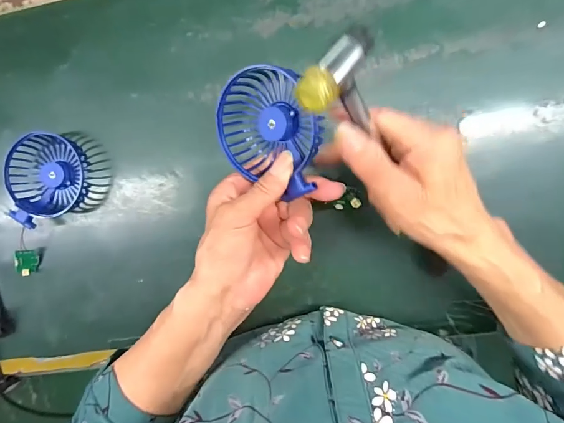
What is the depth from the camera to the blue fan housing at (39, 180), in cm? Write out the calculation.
Edge pixels: (33, 133), (33, 228)
True span across the view ≈ 10.3 cm
Span in pixels = 228 - 133 = 95 px
Focal length ≈ 350 px
Depth = focal length · true span / span in pixels = 350 · 10.3 / 95 = 37.9 cm
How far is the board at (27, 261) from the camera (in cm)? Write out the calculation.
Edge pixels: (14, 260), (41, 260)
True span across the view ≈ 3.1 cm
Span in pixels = 41 - 14 = 27 px
Depth = focal length · true span / span in pixels = 350 · 3.1 / 27 = 40.2 cm
